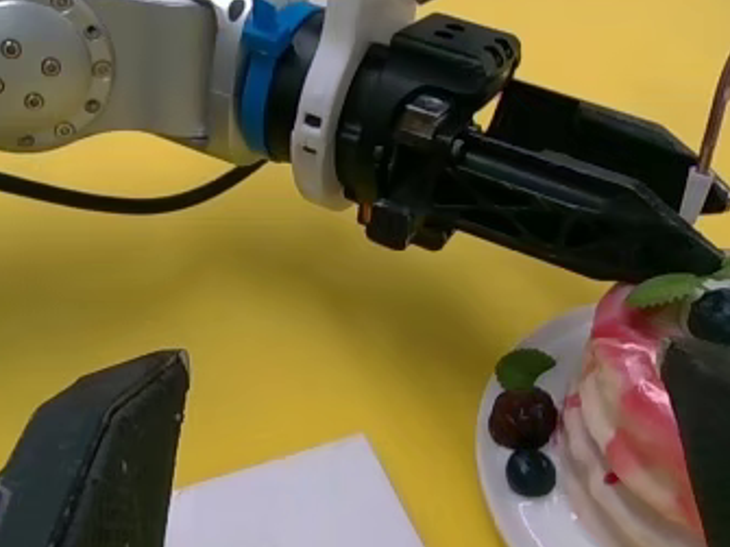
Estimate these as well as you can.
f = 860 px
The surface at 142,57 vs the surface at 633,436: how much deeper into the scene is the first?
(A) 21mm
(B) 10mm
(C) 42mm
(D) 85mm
(C)
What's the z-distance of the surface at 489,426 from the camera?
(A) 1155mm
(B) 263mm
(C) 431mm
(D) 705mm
(B)
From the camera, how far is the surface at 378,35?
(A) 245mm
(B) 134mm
(A)
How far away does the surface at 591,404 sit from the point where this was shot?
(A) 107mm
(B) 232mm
(B)
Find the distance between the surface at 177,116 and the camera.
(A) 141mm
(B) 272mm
(B)
